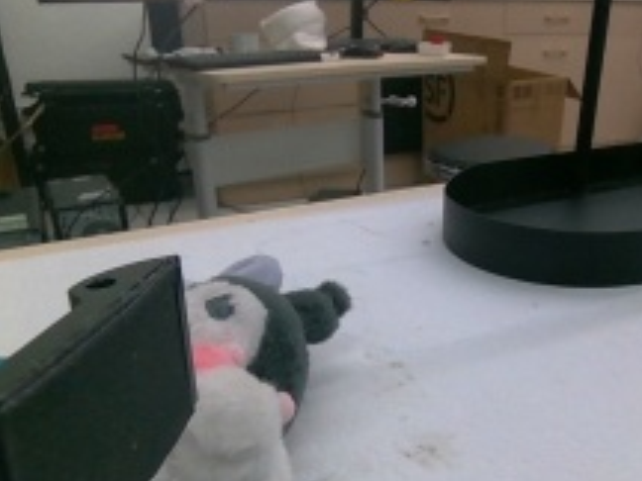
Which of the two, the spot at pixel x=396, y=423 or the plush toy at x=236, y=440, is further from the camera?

The spot at pixel x=396, y=423

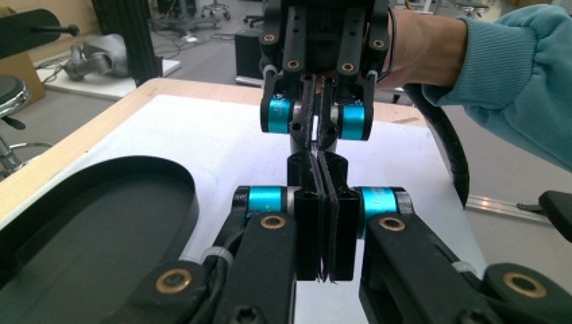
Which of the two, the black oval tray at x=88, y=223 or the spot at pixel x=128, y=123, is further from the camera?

The spot at pixel x=128, y=123

